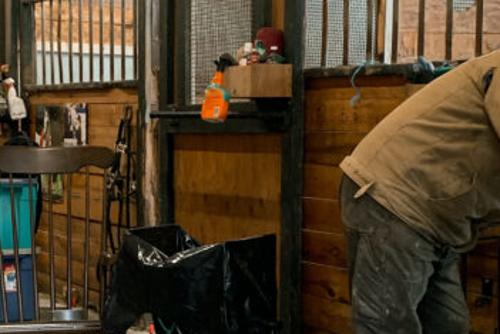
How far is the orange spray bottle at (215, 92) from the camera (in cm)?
448.4
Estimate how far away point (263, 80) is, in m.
4.27
